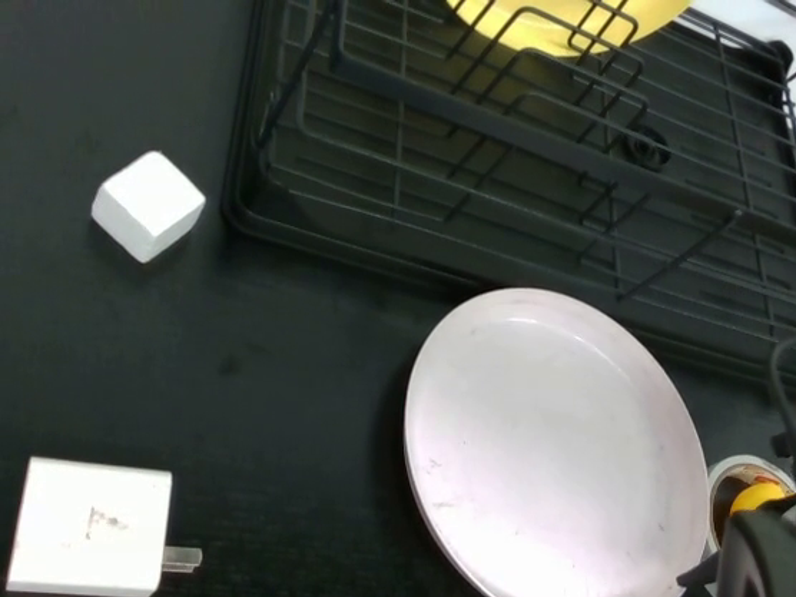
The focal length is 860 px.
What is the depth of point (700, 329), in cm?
58.1
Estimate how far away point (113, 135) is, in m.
0.46
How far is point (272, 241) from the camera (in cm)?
46.7
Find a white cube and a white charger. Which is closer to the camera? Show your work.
White cube: at (148, 205), depth ≈ 41.3 cm
White charger: at (90, 528), depth ≈ 33.9 cm
Compare the depths: 33.9 < 41.3
Closer to the camera: white charger
